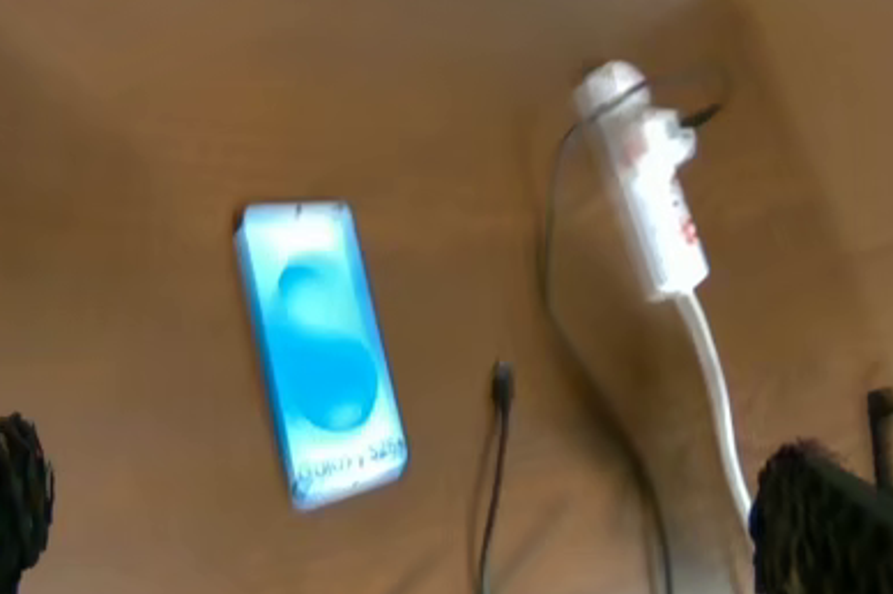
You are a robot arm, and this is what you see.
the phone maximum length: 16.6 centimetres
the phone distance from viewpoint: 40.3 centimetres
